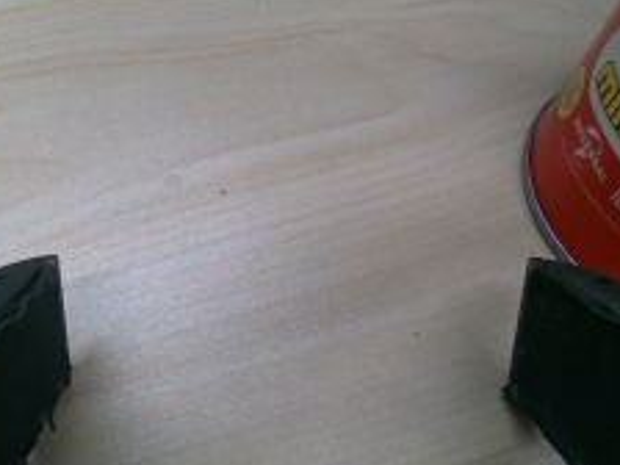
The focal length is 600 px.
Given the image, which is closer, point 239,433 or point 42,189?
point 239,433

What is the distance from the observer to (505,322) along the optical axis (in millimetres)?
118

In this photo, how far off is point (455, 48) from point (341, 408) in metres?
0.096

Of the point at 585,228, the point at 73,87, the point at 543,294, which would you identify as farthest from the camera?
the point at 73,87

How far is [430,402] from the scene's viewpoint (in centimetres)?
10.8

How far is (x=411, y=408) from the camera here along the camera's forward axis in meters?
0.106

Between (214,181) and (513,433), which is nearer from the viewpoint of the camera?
(513,433)

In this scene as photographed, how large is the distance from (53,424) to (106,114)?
0.070 metres

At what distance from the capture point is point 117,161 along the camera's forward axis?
127mm

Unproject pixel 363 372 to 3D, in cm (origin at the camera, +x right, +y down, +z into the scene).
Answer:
(0.9, 2.5, 10.9)

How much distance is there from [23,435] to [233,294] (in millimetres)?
50

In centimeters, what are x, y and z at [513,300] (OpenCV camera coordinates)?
(3.9, 1.3, 12.1)

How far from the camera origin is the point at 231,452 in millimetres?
98

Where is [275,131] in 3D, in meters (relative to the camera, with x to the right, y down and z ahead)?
(-0.008, -0.023, 0.136)

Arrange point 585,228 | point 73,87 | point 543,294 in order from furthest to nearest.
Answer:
point 73,87
point 585,228
point 543,294

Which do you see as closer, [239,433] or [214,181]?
[239,433]

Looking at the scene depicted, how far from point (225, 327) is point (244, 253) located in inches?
0.65

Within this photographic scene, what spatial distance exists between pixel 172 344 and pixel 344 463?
0.037 m

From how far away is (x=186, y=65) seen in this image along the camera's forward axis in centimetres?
14.4

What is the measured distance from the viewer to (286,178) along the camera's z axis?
0.130m

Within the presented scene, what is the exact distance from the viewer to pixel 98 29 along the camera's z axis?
0.485 feet

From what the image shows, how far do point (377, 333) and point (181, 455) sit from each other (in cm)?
4.2

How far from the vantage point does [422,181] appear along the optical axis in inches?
5.25
